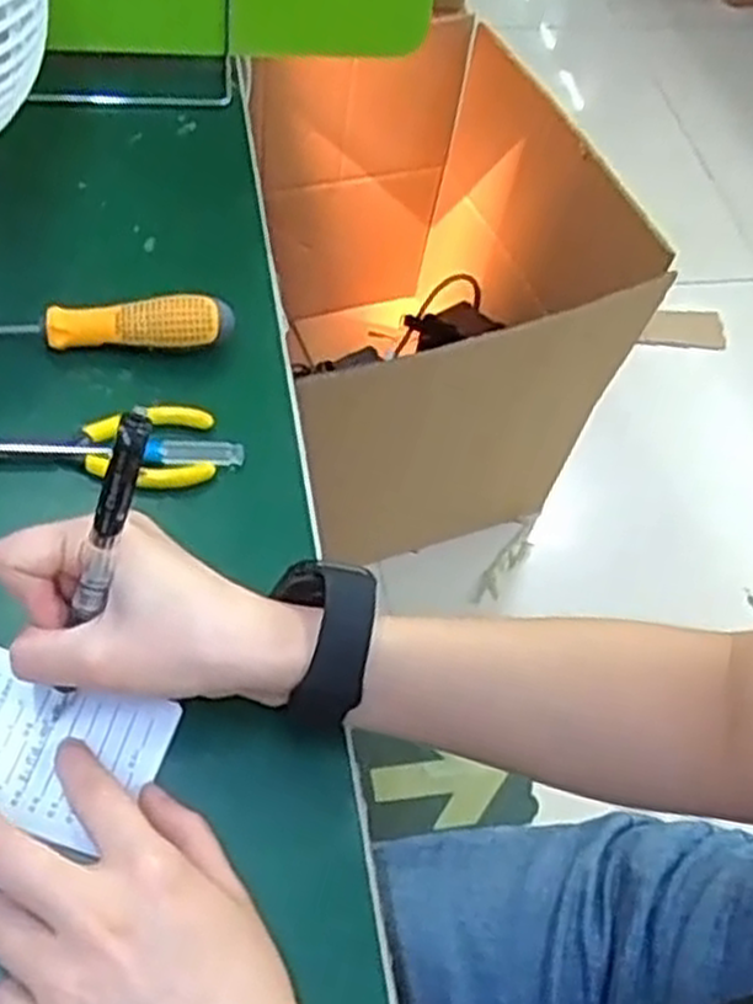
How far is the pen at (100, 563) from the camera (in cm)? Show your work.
Opposite edges: (138, 411), (57, 720)
Physical size across the view ≈ 12.1 cm
Apparent size = √((138 − 57)² + (720 − 411)²) = 319 px
Focal length ≈ 970 px
Depth = focal length × physical size ÷ apparent size = 970 × 12.1 ÷ 319 = 36.8 cm
